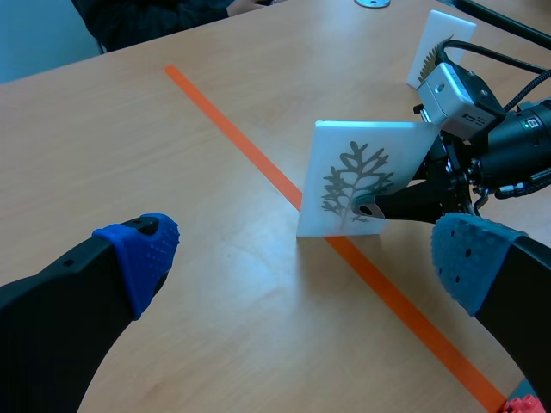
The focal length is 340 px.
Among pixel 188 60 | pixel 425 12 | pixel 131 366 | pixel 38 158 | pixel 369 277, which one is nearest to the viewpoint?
pixel 131 366

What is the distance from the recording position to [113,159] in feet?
1.344

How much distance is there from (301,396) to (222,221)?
183 mm

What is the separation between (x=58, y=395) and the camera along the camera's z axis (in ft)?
0.228

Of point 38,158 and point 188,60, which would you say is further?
point 188,60

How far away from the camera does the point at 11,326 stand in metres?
0.059

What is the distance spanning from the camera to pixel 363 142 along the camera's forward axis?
0.819ft

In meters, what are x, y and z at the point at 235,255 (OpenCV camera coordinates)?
(-0.043, 0.042, 0.338)

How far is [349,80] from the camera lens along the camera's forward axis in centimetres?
50.6

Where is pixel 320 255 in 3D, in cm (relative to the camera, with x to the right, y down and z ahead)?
(4.2, 4.3, 33.9)

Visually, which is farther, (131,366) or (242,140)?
(242,140)

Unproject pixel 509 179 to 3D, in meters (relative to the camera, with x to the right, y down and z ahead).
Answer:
(0.169, -0.025, 0.246)

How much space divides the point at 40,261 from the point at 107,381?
14.5 cm

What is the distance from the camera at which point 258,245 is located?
344mm

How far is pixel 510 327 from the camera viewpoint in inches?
3.41

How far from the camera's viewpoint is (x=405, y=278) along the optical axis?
32.6 centimetres

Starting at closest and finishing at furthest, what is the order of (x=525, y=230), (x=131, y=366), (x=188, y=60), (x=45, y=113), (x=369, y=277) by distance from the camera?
(x=131, y=366), (x=369, y=277), (x=525, y=230), (x=45, y=113), (x=188, y=60)

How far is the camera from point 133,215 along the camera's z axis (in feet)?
1.194

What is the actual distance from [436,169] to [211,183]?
0.781 ft

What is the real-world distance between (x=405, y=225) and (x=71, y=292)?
34.1 centimetres

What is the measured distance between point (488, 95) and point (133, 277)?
0.803 feet

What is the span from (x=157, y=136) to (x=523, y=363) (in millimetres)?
433

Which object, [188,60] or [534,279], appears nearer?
[534,279]
